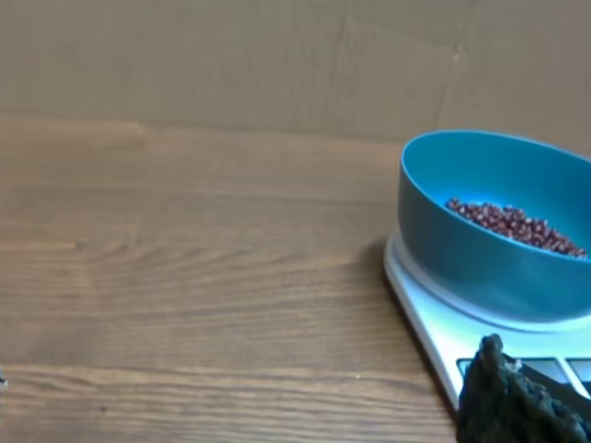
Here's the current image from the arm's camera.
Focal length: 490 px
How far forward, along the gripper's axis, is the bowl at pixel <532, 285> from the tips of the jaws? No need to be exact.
15 cm.
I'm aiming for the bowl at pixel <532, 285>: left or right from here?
That's right.
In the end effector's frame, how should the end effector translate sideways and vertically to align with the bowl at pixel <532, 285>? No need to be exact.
The gripper should go 17 cm to the right and 9 cm down.
